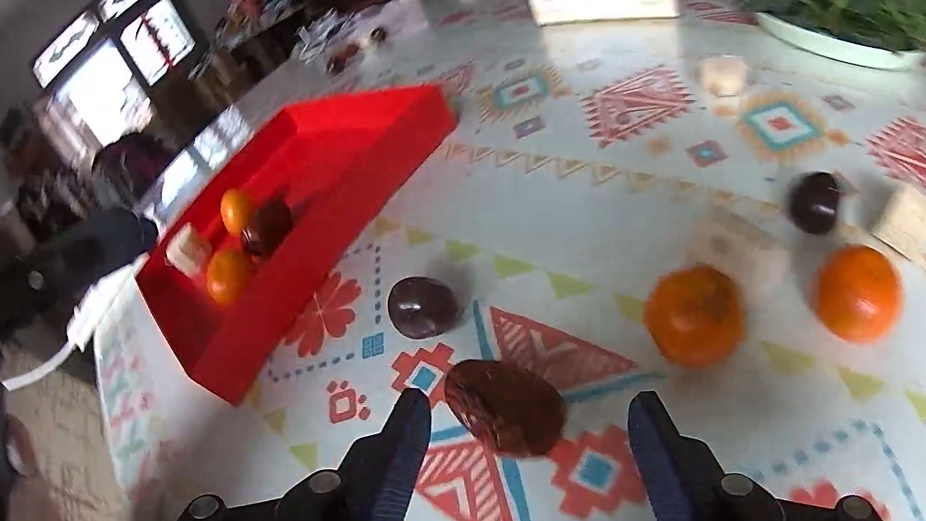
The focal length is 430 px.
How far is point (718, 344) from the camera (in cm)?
12.3
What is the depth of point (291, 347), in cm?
20.4
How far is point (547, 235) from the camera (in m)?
0.199
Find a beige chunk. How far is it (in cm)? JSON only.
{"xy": [723, 77], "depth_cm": 22.3}
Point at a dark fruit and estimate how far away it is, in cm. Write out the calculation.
Pixel: (421, 306)
Edge pixels: (388, 315), (455, 298)
Span in pixels = sqrt((455 - 388)^2 + (315 - 298)^2) = 69 px
Actual span ≈ 2.9 cm
Distance = focal length * actual span / span in pixels = 430 * 2.9 / 69 = 18.1 cm
